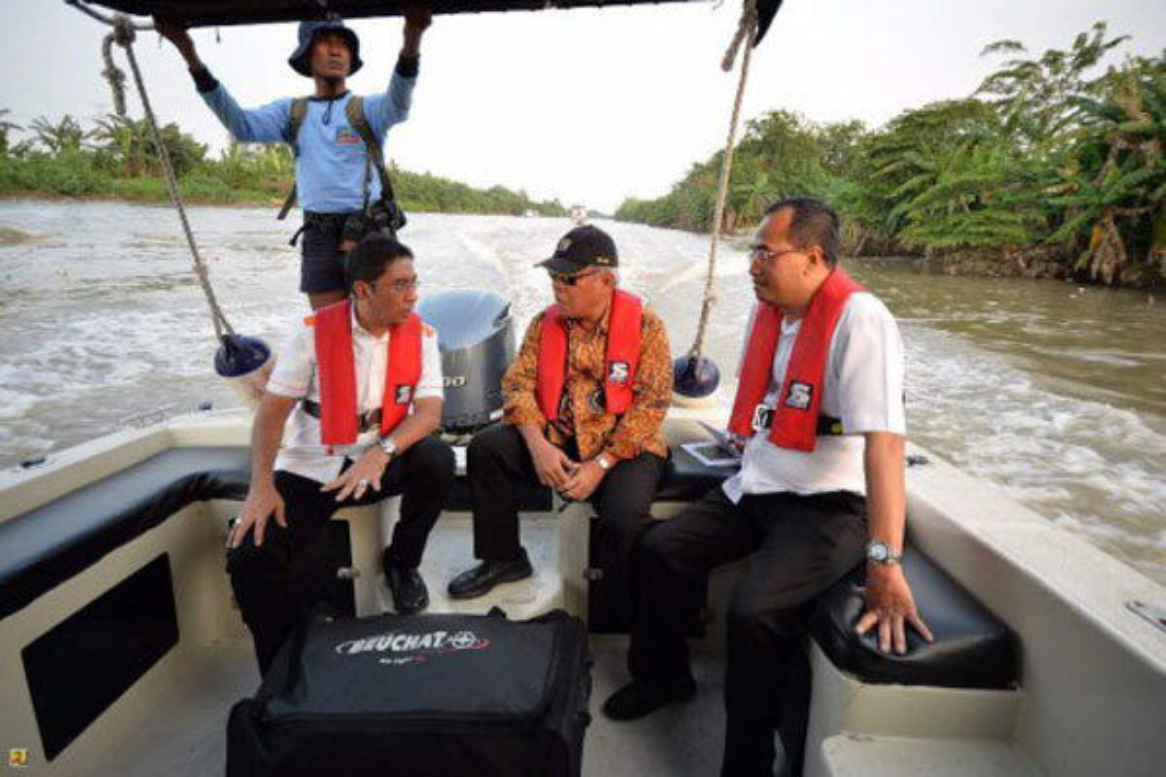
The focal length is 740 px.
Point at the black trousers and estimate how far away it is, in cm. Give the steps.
Position in the image: (304, 539)
Edge pixels: (240, 605), (451, 453)
Span in the image = sqrt((451 - 240)^2 + (605 - 453)^2) = 260 px
True span: about 68.9 cm
Depth = focal length * true span / span in the image = 740 * 68.9 / 260 = 196.1 cm
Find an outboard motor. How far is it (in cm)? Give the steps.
Position in the image: (471, 354)
Edge pixels: (467, 290), (473, 432)
Span in the image = sqrt((473 - 467)^2 + (432 - 290)^2) = 142 px
True span: about 55.5 cm
Depth = focal length * true span / span in the image = 740 * 55.5 / 142 = 289.2 cm
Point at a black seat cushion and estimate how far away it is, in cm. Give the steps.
Position in the image: (924, 661)
Edge pixels: (811, 618), (1015, 653)
Span in the image = sqrt((1015 - 811)^2 + (653 - 618)^2) = 207 px
True span: about 39.6 cm
Depth = focal length * true span / span in the image = 740 * 39.6 / 207 = 141.6 cm
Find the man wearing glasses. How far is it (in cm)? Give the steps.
Position in the image: (344, 443)
Edge pixels: (263, 669), (403, 245)
Span in the image = sqrt((403 - 263)^2 + (669 - 245)^2) = 447 px
True span: about 120.6 cm
Depth = focal length * true span / span in the image = 740 * 120.6 / 447 = 199.7 cm
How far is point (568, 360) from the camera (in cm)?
227.5
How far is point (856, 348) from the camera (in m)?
1.63
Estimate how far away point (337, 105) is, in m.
2.69
